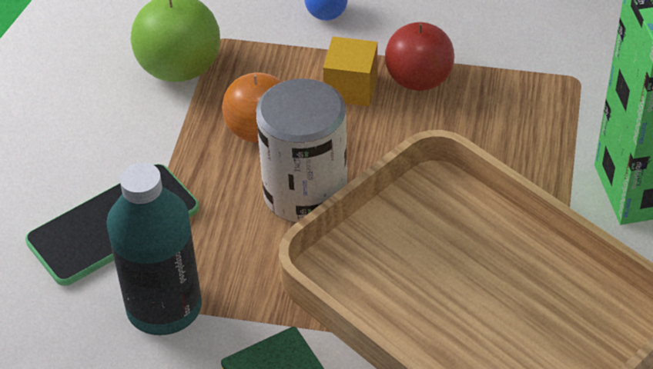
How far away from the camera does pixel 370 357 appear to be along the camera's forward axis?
111.3 cm

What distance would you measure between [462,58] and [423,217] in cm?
20.9

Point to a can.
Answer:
(301, 146)

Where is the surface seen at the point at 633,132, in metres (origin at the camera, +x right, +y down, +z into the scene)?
(0.247, -0.042, 1.134)

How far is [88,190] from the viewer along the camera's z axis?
4.103 ft

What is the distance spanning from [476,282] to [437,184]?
112 millimetres

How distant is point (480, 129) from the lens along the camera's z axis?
1288 millimetres

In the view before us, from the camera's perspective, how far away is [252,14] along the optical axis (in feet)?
4.596

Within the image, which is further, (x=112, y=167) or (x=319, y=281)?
(x=112, y=167)

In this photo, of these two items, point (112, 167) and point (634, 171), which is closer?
point (634, 171)

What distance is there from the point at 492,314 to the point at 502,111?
23.5 centimetres

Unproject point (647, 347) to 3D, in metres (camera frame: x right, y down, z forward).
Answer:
(0.247, 0.126, 1.081)

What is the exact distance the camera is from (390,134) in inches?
50.66

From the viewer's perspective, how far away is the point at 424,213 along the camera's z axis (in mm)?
1218

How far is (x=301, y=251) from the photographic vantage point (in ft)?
3.904

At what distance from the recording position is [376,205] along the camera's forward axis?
1226 millimetres

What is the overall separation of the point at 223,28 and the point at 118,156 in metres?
0.192

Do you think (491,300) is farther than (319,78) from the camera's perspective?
No
